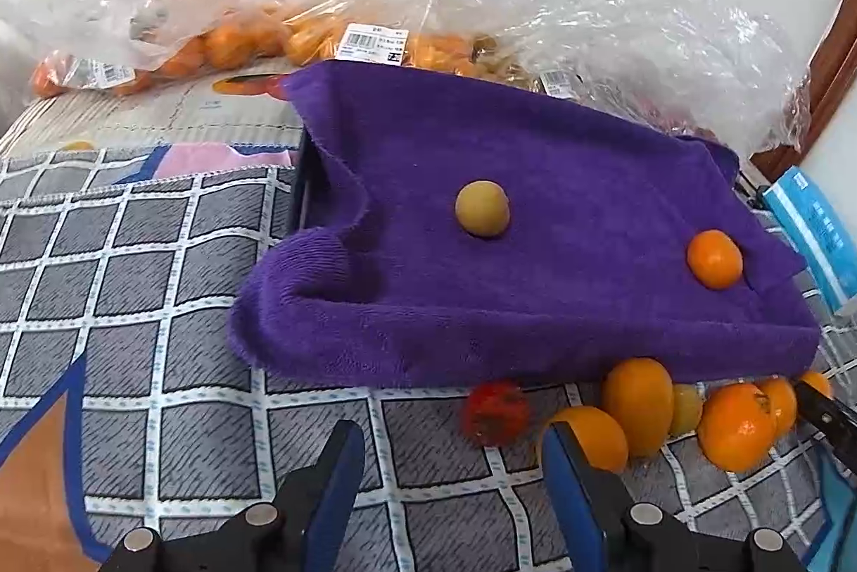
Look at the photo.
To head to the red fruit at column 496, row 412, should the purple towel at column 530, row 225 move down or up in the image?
down
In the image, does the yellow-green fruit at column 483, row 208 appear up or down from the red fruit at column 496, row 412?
up
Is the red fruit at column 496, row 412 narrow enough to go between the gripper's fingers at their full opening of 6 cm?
yes
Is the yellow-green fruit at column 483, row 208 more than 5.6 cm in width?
no
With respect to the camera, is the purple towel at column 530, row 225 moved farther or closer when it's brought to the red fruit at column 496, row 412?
closer
